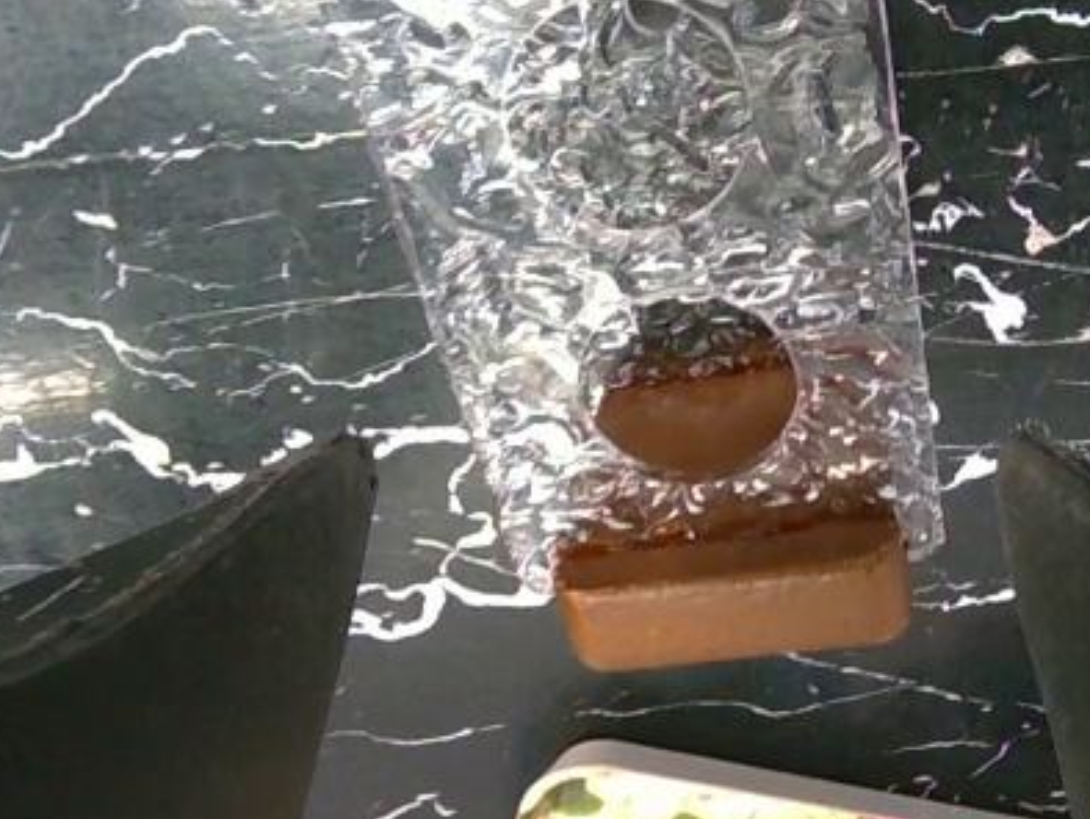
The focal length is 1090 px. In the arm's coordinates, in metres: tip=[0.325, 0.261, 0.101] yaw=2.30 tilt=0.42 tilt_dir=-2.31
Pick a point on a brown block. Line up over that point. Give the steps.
Brown block: at (820, 585)
Spot straight below the gripper: (709, 221)
Gap right in the picture ≈ 0.021 m
Gap up in the picture ≈ -0.032 m
Picture right, in the arm's axes = (cos(yaw), sin(yaw)) = (cos(2.30), sin(2.30)) = (-0.666, 0.746)
Picture up, in the arm's axes = (-sin(yaw), cos(yaw)) = (-0.746, -0.666)
Move = gap right * picture right + gap up * picture up = 0.021 * (-0.666, 0.746) + (-0.032) * (-0.746, -0.666) = (0.010, 0.037) m
New position = tip + move = (0.325, 0.261) + (0.010, 0.037) = (0.335, 0.298) m
Length of the move = sqrt(0.010^2 + 0.037^2) = 0.038 m
Lined up to begin with (within 0.02 m)? 0.038 >= 0.02, so no
